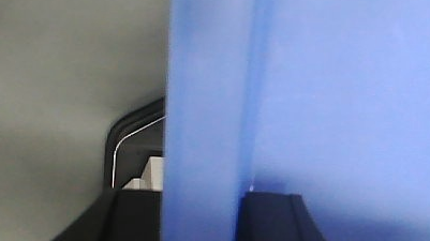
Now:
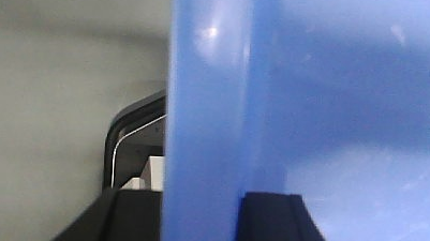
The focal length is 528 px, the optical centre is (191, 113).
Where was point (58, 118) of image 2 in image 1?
[58, 119]
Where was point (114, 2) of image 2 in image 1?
[114, 3]
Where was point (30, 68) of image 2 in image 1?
[30, 68]
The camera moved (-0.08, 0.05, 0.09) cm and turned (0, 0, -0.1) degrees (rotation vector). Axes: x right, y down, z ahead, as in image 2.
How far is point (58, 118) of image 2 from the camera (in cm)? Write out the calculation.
In image 1: (58, 119)
Lens distortion: small
With the camera's turn undone = (58, 119) rotated by (0, 0, 0.1) degrees = (58, 119)
Shift in y = 119 − 118 = 1 px, too small to triangulate
Estimated depth ≈ 97.0 cm
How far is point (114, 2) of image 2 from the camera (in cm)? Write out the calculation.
In image 1: (114, 3)
Lens distortion: small
With the camera's turn undone = (114, 3) rotated by (0, 0, 0.1) degrees = (114, 3)
Shift in y = 3 − 2 = 1 px, too small to triangulate
Estimated depth ≈ 94.5 cm
